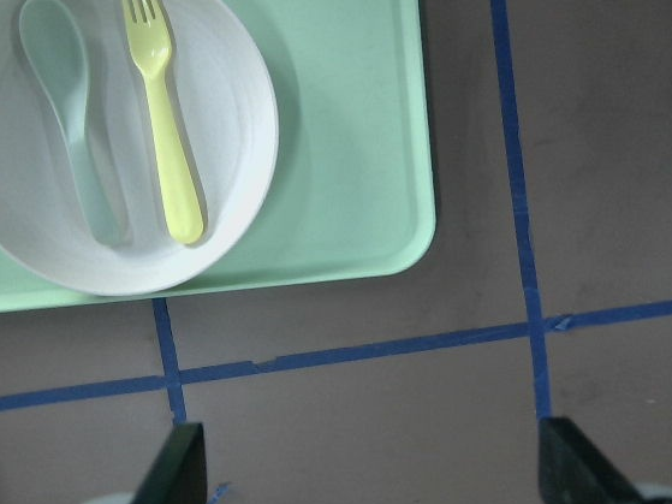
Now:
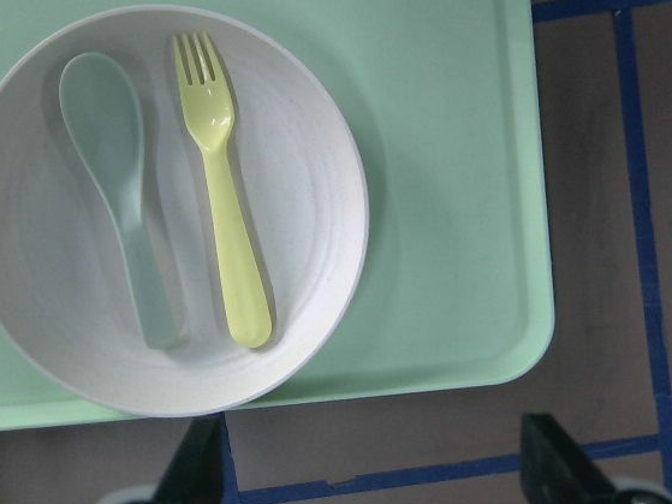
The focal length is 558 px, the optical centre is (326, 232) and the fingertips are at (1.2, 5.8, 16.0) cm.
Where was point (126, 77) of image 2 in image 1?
[70, 15]
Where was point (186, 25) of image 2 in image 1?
out of view
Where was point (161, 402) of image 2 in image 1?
[111, 285]
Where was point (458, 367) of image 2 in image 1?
[360, 262]
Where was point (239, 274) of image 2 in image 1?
[175, 182]
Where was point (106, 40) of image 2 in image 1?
out of view
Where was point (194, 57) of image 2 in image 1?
out of view
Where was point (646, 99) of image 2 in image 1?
[514, 40]
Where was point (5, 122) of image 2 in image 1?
out of view
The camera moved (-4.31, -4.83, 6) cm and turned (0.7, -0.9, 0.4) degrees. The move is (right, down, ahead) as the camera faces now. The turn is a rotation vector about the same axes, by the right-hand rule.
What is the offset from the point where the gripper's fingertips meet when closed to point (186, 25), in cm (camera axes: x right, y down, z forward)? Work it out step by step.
Match in image 1: out of view, so can't triangulate
Depth: about 26.9 cm
Right of the camera = (x - centre x) * depth / focal length = (186 - 326) * 26.9 / 558 = -6.7 cm
Down from the camera = (y - centre y) * depth / focal length = (25 - 232) * 26.9 / 558 = -10.0 cm
From the fingertips = (right, down, depth) - fingertips = (-6.7, -10.0, 26.9) - (1.2, 5.8, 16.0) = (-7.9, -15.8, 10.9) cm
Between the fingers? no
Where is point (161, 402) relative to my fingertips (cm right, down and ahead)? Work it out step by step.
Match in image 1: (111, 285)
Lens distortion: small
Without the rotation = (111, 285) rotated by (-0.7, 0.9, -0.4) degrees = (121, 293)
Disparity in y = 293 - 402 = -109 px
Pixels from centre = 293 - 232 = 61 px
Depth = (focal length * move down - pixels from centre * move ahead) / disparity = (558 * (-4.83) - 61 * 6) / (-109) = (-2695.14 - 366) / (-109) = -3061.14 / (-109) = 28.1 cm
Right of the camera = (x - centre x) * depth / focal length = (161 - 326) * 28.1 / 558 = -8.3 cm
Down from the camera = (y - centre y) * depth / focal length = (402 - 232) * 28.1 / 558 = 8.6 cm
From the fingertips = (right, down, depth) - fingertips = (-8.3, 8.6, 28.1) - (1.2, 5.8, 16.0) = (-9.5, 2.8, 12.1) cm
Between the fingers? no
